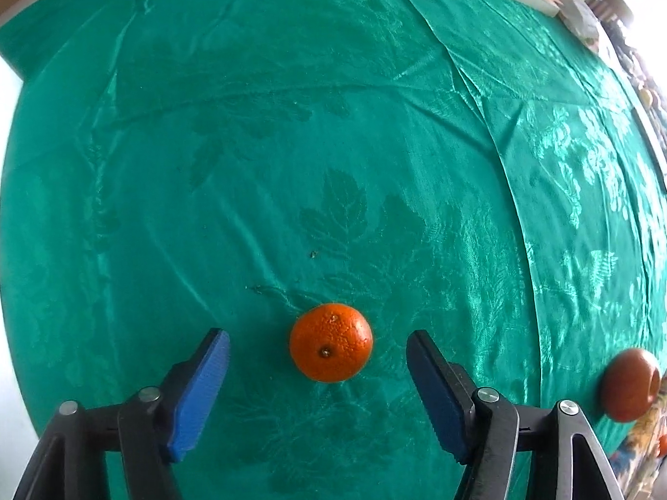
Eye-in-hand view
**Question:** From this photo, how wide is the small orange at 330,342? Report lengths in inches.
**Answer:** Roughly 1.3 inches.

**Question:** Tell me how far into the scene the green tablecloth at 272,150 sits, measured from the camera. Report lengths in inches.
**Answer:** Roughly 5.8 inches.

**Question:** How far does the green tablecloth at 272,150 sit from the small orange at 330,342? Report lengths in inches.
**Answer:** Roughly 3.8 inches.

